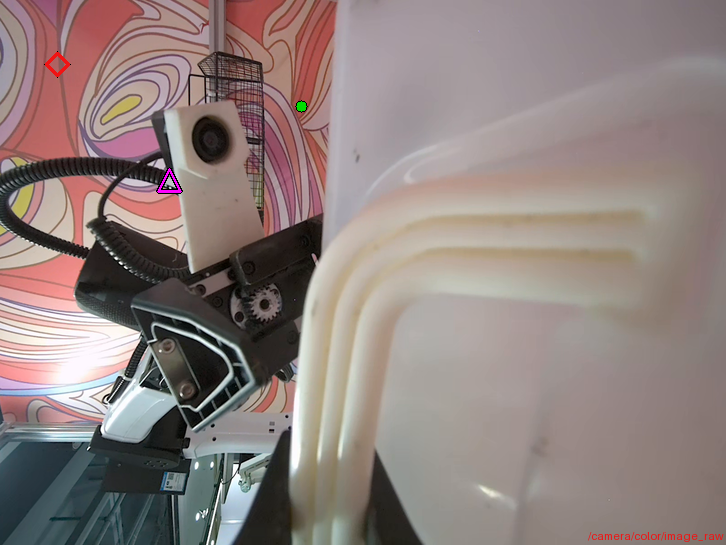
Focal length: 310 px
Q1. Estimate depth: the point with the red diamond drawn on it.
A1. 55.1 cm

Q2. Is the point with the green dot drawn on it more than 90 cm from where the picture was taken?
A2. no

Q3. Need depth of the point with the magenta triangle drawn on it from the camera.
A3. 16.0 cm

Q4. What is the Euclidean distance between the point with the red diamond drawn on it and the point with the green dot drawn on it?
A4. 51.3 cm

